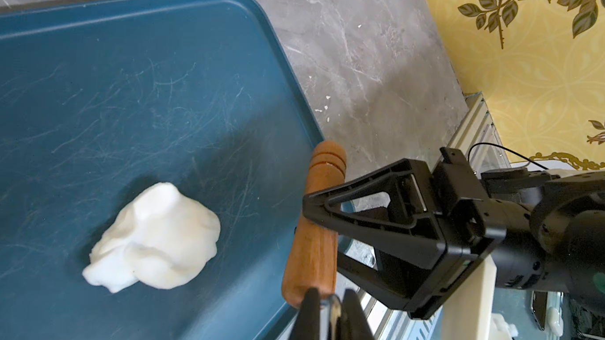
(1) How far are the tips of the gripper jaws from the tray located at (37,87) in cm? Return JSON.
Solution: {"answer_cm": 21.4}
(2) Approach-axis distance from fingertips to the dough, please. Use cm. Return JSON.
Solution: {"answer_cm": 8.2}
(3) Tell me which way, left or right, the TCP should go for the dough. Return JSON.
Solution: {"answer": "left"}
